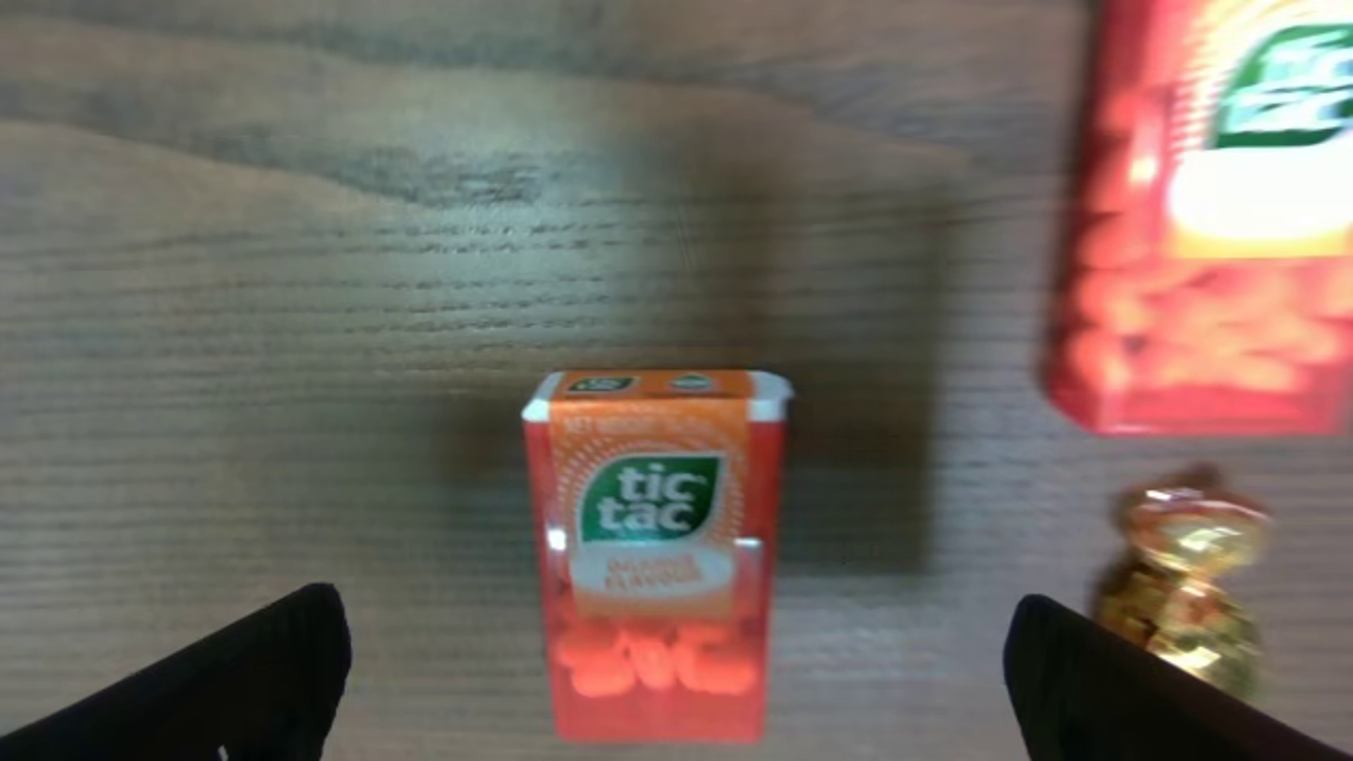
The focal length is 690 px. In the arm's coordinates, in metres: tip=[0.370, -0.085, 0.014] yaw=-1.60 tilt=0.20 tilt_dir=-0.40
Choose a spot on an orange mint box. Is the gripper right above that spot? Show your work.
Orange mint box: at (658, 554)
Where the gripper would land: (663, 595)
Error right in the picture ≈ -0.001 m
Error up in the picture ≈ 0.007 m
Picture right, in the arm's axes = (cos(yaw), sin(yaw)) = (cos(-1.60), sin(-1.60)) = (-0.029, -1.000)
Picture up, in the arm's axes = (-sin(yaw), cos(yaw)) = (1.000, -0.029)
Move = error right × picture right + error up × picture up = -0.001 × (-0.029, -1.000) + 0.007 × (1.000, -0.029) = (0.007, 0.001) m
Goal = tip + move = (0.370, -0.085) + (0.007, 0.001) = (0.377, -0.084) m
Distance to move = √(0.007² + 0.001²) = 0.007 m
Lined up (within 0.02 m)? 0.007 < 0.02, so yes
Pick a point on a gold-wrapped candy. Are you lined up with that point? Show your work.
Gold-wrapped candy: at (1195, 603)
Where the gripper would land: (663, 595)
Error right in the picture ≈ 0.091 m
Error up in the picture ≈ -0.008 m
Picture right, in the arm's axes = (cos(yaw), sin(yaw)) = (cos(-1.60), sin(-1.60)) = (-0.029, -1.000)
Picture up, in the arm's axes = (-sin(yaw), cos(yaw)) = (1.000, -0.029)
Move = error right × picture right + error up × picture up = 0.091 × (-0.029, -1.000) + (-0.008) × (1.000, -0.029) = (-0.011, -0.091) m
Goal = tip + move = (0.370, -0.085) + (-0.011, -0.091) = (0.359, -0.176) m
Distance to move = √((-0.011)² + (-0.091)²) = 0.092 m
Lined up (within 0.02 m)? 0.092 ≥ 0.02, so no
